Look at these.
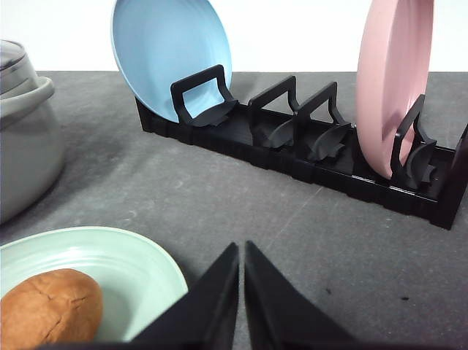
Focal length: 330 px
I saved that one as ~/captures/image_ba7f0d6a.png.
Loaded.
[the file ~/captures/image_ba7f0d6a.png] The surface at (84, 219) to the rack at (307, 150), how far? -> ~9.6 inches
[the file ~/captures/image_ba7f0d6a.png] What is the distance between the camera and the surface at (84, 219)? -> ~13.0 inches
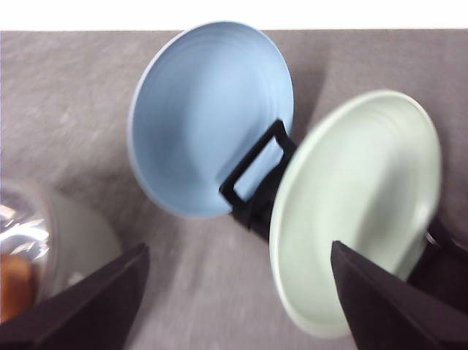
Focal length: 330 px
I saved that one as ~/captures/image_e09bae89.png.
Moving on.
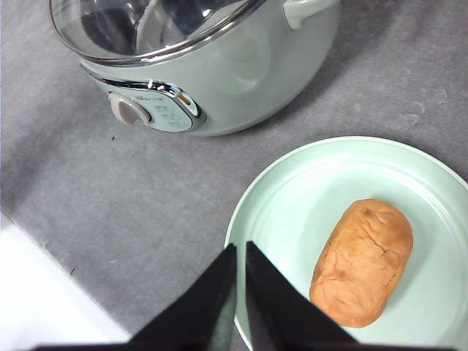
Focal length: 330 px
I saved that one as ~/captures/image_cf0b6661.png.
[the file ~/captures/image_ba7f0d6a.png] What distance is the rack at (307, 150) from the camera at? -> ~14.4 inches
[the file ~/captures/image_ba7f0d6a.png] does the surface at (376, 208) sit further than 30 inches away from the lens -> Nope
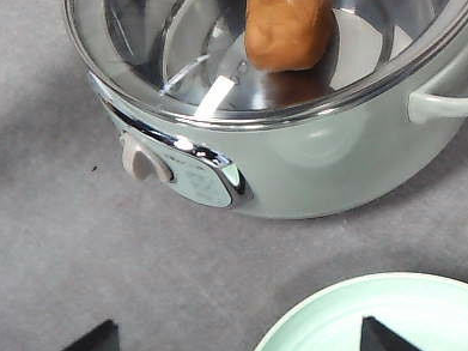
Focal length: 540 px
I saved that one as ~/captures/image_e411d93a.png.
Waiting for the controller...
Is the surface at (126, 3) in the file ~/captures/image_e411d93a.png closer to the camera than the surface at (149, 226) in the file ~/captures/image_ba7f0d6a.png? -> Nope
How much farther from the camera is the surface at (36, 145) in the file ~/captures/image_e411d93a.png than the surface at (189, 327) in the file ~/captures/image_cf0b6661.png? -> 15.6 inches
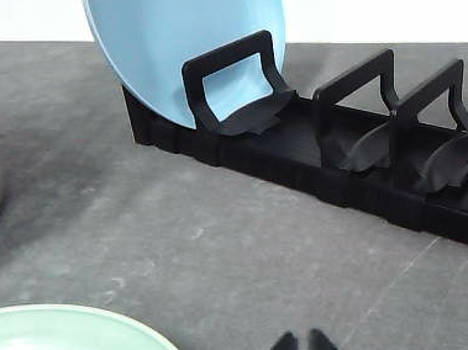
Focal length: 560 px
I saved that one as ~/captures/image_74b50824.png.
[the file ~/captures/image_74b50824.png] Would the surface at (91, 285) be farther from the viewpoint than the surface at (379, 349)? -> Yep
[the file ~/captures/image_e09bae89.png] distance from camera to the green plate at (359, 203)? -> ~11.6 inches
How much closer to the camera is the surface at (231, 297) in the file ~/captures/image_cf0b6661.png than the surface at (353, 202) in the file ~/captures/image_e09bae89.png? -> 7.7 inches
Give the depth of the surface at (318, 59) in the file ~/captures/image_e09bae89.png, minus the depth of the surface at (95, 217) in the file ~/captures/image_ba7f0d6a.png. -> 5.9 inches
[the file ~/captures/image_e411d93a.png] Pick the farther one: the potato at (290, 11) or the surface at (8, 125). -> The surface at (8, 125)
